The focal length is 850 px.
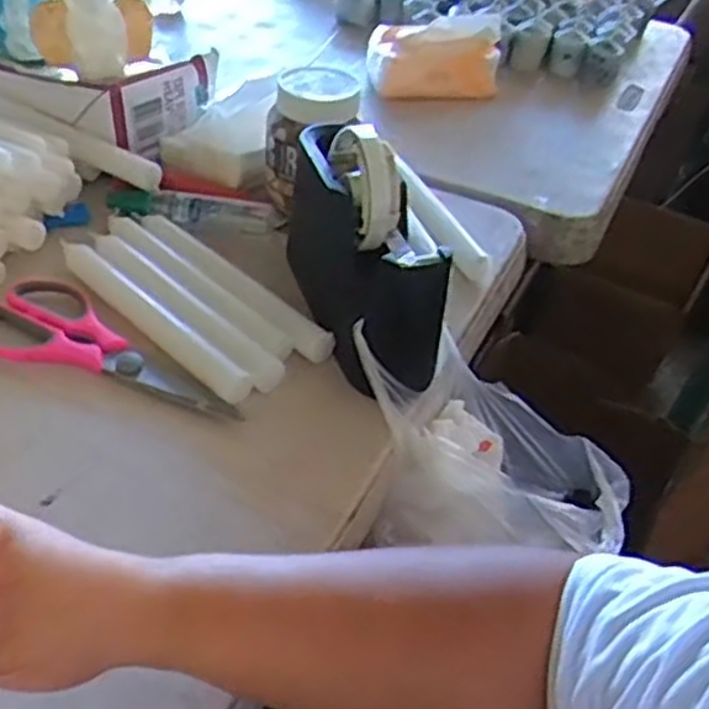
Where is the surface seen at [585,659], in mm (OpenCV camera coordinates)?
(89, 118, 339)

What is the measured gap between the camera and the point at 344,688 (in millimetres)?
351

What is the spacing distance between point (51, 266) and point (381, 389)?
0.266m

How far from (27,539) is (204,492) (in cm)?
18.5

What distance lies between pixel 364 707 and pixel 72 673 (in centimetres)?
12.1

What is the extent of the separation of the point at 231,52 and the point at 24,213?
1.503 ft

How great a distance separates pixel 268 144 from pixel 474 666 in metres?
0.467

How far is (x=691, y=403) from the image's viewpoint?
130.5cm

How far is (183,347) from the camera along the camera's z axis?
556 millimetres

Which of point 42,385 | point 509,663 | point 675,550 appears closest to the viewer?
point 509,663

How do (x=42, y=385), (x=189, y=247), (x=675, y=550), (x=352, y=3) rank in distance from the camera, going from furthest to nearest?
(x=352, y=3)
(x=675, y=550)
(x=189, y=247)
(x=42, y=385)

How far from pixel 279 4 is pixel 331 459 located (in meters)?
0.866

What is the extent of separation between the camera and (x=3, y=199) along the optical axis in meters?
0.601

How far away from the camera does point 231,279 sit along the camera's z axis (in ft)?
1.977

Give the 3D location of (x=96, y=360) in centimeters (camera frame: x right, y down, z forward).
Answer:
(-16.9, 0.4, 54.8)

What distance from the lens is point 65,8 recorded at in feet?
2.366

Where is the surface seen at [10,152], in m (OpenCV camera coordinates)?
(-0.242, -0.142, 0.583)

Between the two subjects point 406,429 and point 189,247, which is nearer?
point 406,429

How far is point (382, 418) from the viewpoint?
0.533 m

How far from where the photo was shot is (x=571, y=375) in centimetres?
130.6

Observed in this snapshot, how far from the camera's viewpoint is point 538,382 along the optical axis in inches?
52.57

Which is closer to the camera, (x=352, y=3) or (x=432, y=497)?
(x=432, y=497)

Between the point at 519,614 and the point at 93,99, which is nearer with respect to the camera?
the point at 519,614
